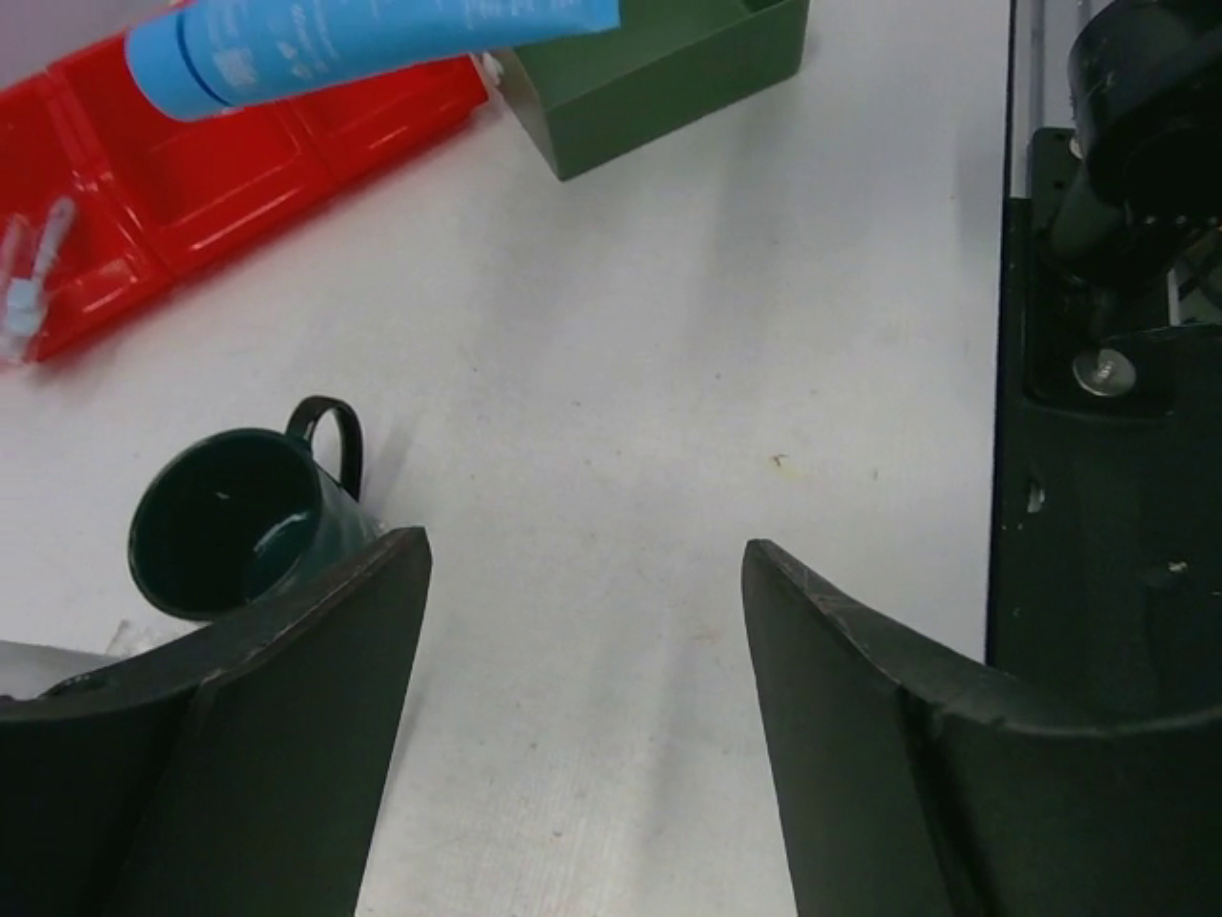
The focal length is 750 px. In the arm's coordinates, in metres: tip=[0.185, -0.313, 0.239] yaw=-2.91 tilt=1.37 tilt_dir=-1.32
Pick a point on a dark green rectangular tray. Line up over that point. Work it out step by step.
Dark green rectangular tray: at (592, 96)
Where the gripper would land: (655, 731)
Gap right in the picture: about -0.027 m
Gap up in the picture: about 0.360 m
Picture right, in the arm's axes = (cos(yaw), sin(yaw)) = (cos(-2.91), sin(-2.91)) = (-0.973, -0.230)
Picture up, in the arm's axes = (-sin(yaw), cos(yaw)) = (0.230, -0.973)
Move = gap right * picture right + gap up * picture up = -0.027 * (-0.973, -0.230) + 0.360 * (0.230, -0.973) = (0.109, -0.344) m
New position = tip + move = (0.185, -0.313) + (0.109, -0.344) = (0.294, -0.657) m
Distance to move = sqrt(0.109^2 + (-0.344)^2) = 0.361 m
Lined up already (within 0.02 m)? 0.361 >= 0.02, so no
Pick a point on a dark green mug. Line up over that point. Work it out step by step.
Dark green mug: at (243, 516)
Where the gripper would land: (655, 731)
Gap right in the picture: about -0.203 m
Gap up in the picture: about 0.097 m
Picture right, in the arm's axes = (cos(yaw), sin(yaw)) = (cos(-2.91), sin(-2.91)) = (-0.973, -0.230)
Picture up, in the arm's axes = (-sin(yaw), cos(yaw)) = (0.230, -0.973)
Move = gap right * picture right + gap up * picture up = -0.203 * (-0.973, -0.230) + 0.097 * (0.230, -0.973) = (0.220, -0.048) m
New position = tip + move = (0.185, -0.313) + (0.220, -0.048) = (0.405, -0.361) m
Distance to move = sqrt(0.220^2 + (-0.048)^2) = 0.225 m
Lined up already (within 0.02 m)? 0.225 >= 0.02, so no
